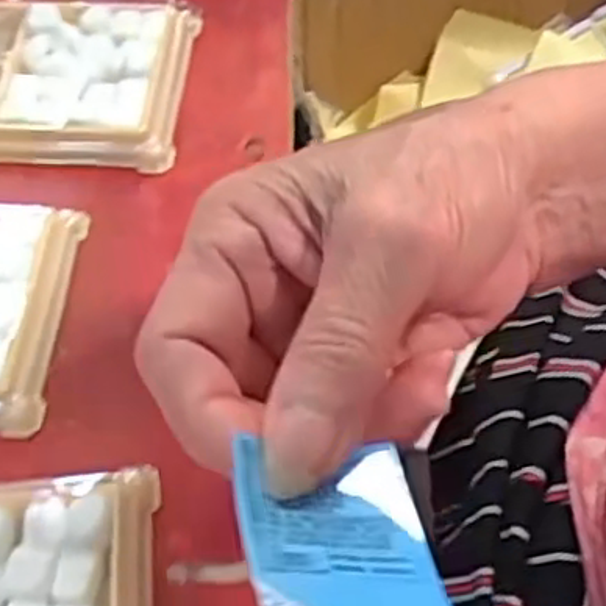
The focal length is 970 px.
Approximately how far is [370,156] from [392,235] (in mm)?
29

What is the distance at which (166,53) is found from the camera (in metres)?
0.36

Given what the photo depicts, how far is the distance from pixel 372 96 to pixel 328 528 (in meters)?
0.99

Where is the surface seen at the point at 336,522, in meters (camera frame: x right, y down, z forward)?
(0.007, 0.043, 0.194)

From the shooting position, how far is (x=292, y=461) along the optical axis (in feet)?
0.65

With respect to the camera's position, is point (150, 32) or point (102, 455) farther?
point (150, 32)

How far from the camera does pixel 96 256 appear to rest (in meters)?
0.33

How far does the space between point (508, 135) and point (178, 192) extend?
13.5 centimetres

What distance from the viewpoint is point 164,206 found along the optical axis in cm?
33.2

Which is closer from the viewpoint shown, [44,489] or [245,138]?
[44,489]

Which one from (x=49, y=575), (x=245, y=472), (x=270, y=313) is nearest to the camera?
(x=245, y=472)

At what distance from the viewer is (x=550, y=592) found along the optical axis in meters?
0.35

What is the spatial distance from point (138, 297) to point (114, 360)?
23mm

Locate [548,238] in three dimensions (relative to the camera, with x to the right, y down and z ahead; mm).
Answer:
(66, -17, 261)

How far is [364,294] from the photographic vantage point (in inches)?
7.98

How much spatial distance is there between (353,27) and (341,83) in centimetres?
7.9

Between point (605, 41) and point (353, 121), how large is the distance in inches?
12.17

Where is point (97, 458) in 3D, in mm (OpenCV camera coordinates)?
(-60, 45, 286)

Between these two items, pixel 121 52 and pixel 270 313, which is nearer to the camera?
pixel 270 313

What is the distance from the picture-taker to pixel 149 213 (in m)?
0.33

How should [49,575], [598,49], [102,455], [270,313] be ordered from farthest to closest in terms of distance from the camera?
[598,49], [102,455], [49,575], [270,313]

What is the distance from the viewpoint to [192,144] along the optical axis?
34.1 cm

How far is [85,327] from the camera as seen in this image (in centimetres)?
31.1
